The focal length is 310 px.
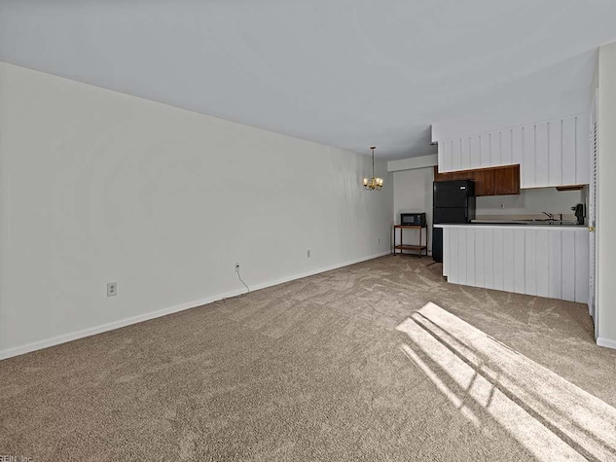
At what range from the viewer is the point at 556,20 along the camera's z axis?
6.66 feet

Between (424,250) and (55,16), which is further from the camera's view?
(424,250)

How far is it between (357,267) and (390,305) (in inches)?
92.9

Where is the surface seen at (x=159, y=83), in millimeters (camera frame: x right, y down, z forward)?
(-1397, -1389, 2876)

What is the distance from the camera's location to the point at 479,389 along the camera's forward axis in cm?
190

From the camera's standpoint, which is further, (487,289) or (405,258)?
(405,258)

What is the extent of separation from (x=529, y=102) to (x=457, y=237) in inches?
75.9

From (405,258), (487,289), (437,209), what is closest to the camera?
(487,289)

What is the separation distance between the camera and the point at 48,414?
5.70 ft

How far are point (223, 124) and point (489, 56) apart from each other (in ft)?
9.78

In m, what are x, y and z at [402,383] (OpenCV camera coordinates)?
(0.61, 0.99, 1.98)

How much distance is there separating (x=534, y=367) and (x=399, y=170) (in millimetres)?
5684

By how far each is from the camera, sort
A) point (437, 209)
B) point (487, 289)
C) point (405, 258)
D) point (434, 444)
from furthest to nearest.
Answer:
point (405, 258) > point (437, 209) > point (487, 289) > point (434, 444)

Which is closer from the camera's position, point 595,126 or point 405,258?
point 595,126

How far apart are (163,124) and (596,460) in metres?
4.17

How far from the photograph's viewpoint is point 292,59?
2.47 meters

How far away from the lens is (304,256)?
5265 millimetres

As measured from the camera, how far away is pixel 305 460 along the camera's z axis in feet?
4.53

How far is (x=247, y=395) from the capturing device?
1892 mm

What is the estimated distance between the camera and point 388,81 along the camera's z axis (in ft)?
9.55

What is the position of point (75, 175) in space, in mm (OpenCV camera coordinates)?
(-2103, -502, 2770)

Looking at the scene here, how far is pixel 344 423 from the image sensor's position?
5.31 feet

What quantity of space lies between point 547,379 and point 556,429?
0.54 metres
